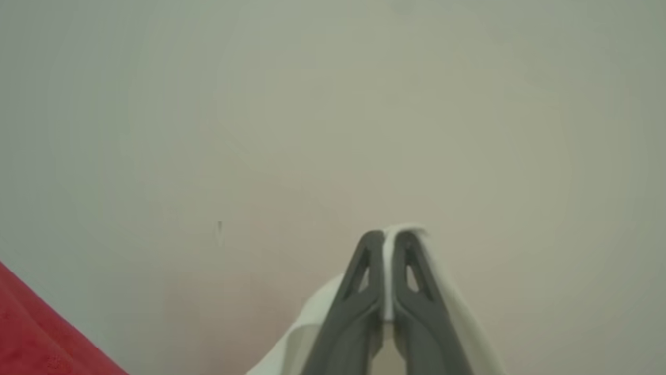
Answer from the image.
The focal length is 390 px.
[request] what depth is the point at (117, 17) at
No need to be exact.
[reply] It's about 33 cm away.
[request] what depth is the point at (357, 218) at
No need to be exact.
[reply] It's about 27 cm away.
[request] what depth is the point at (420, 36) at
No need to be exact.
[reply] It's about 27 cm away.
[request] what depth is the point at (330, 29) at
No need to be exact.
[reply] It's about 28 cm away.
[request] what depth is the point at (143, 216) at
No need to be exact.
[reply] It's about 34 cm away.
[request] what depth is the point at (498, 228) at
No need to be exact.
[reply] It's about 25 cm away.
